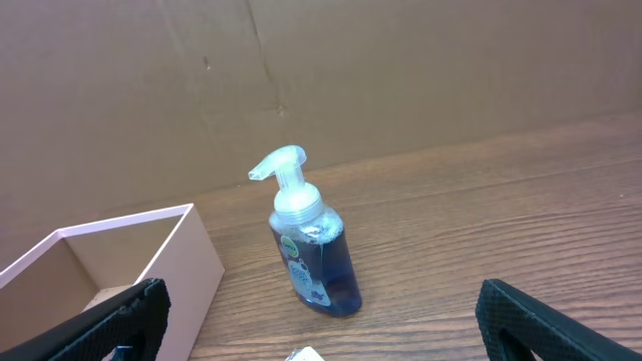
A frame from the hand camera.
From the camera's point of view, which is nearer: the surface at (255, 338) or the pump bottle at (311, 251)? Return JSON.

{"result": "pump bottle at (311, 251)"}

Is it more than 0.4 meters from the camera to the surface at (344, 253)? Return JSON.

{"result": false}

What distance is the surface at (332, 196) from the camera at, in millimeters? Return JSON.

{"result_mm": 532}

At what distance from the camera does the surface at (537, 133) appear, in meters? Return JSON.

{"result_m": 0.564}

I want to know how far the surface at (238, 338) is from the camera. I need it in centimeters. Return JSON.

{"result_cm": 31.9}

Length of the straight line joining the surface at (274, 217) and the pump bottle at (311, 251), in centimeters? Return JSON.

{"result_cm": 4.9}

